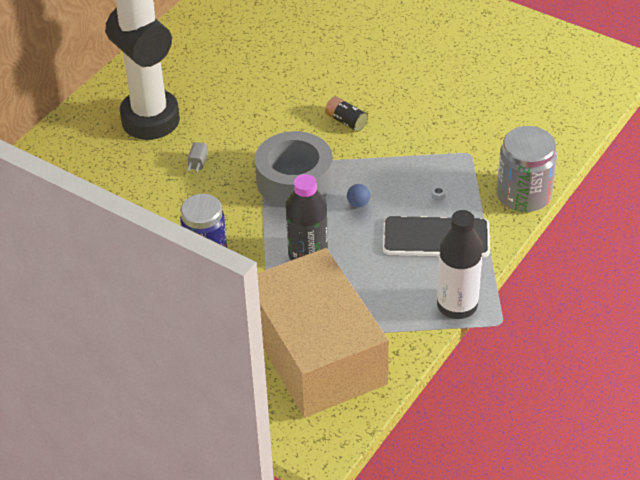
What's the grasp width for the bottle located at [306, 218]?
0.05 m
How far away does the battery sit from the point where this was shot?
2.27 m
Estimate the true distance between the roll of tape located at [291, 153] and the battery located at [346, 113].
0.12 m
